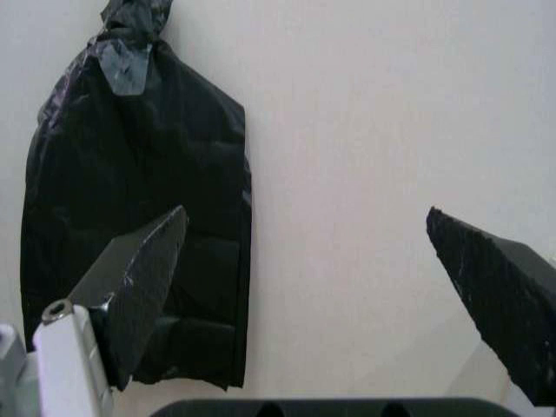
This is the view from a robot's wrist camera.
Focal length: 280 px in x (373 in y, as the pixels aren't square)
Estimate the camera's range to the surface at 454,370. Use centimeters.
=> 42.9cm
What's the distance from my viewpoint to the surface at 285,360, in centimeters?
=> 45.1cm
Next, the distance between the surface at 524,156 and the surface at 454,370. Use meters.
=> 0.250m
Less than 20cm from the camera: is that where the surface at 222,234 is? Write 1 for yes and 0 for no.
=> 0
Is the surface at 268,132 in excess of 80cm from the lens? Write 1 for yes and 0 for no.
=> 0
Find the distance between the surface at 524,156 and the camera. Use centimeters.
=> 35.7cm
